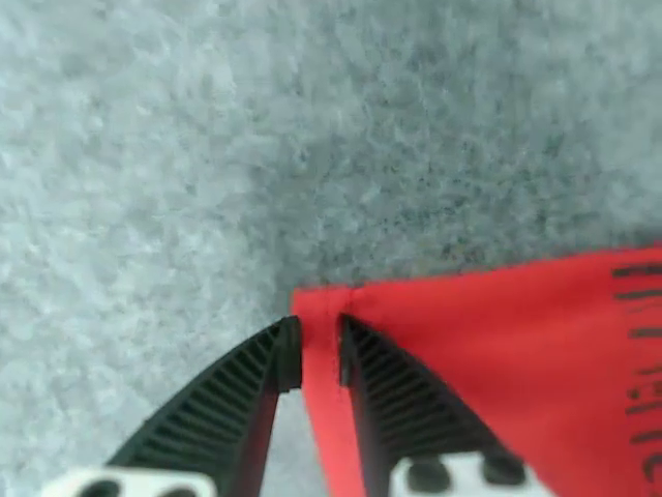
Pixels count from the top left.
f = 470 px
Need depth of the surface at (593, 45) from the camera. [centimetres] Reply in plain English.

The estimated depth of the surface at (593, 45) from the camera is 11.1 centimetres.

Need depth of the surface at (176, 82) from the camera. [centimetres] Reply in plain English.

The estimated depth of the surface at (176, 82) from the camera is 12.5 centimetres.

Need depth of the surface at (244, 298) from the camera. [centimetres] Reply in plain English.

The estimated depth of the surface at (244, 298) from the camera is 13.1 centimetres.

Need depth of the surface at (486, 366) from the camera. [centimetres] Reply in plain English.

The estimated depth of the surface at (486, 366) from the camera is 11.9 centimetres.

